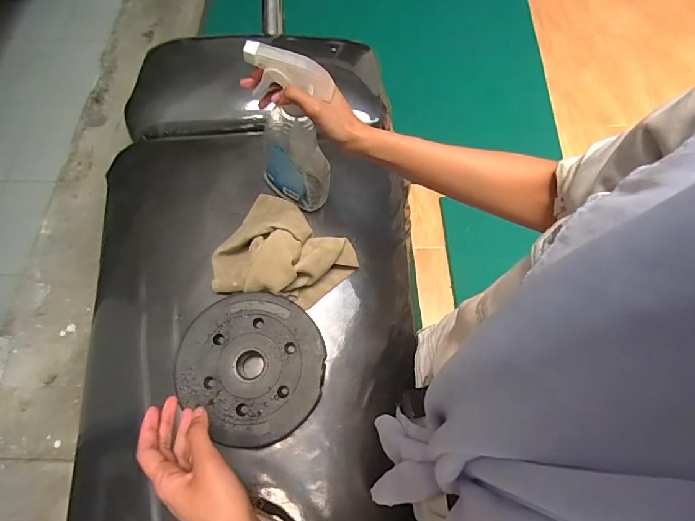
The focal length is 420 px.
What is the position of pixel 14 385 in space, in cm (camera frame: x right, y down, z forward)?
(-83.7, 31.4, 104.9)

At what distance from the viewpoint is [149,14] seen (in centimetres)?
145.6

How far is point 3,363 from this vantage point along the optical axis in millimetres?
1067

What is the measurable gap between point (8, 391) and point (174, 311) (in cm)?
85.0

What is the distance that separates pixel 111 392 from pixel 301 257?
11.84 inches

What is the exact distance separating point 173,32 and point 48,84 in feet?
1.994

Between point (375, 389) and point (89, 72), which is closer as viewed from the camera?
point (375, 389)

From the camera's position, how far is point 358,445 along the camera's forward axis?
0.493 metres

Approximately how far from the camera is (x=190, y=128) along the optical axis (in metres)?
0.712

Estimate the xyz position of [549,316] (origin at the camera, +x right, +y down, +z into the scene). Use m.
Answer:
(0.082, 0.023, 0.169)

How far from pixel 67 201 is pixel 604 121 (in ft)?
6.085

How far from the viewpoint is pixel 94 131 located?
1.366 m

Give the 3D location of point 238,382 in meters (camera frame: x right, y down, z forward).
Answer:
(-0.124, 0.139, 0.477)

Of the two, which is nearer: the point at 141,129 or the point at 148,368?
the point at 148,368

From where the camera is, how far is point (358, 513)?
471 mm

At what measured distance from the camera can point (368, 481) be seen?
0.480 m

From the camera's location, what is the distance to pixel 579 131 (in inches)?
62.03

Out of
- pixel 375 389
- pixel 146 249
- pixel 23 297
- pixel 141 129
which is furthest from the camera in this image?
pixel 23 297

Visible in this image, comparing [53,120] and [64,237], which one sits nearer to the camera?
[64,237]

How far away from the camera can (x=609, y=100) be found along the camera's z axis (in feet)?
5.192

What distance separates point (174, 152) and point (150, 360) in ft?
1.023

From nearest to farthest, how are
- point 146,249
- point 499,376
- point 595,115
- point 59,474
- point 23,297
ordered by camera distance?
point 499,376
point 146,249
point 59,474
point 23,297
point 595,115

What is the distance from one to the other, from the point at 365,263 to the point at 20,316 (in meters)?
1.092
